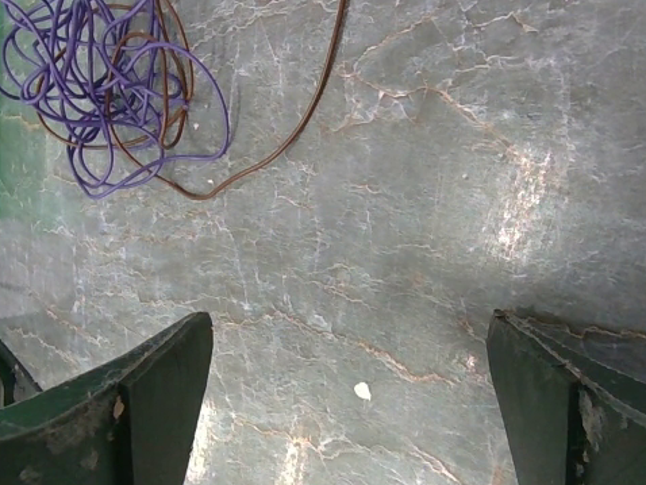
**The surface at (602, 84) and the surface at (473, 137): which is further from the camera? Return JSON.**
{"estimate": "surface at (473, 137)"}

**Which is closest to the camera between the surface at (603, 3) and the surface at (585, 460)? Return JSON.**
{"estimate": "surface at (585, 460)"}

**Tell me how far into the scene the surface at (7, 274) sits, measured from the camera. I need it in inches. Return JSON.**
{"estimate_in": 16}

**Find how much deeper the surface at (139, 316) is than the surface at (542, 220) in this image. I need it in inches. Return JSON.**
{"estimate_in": 6}

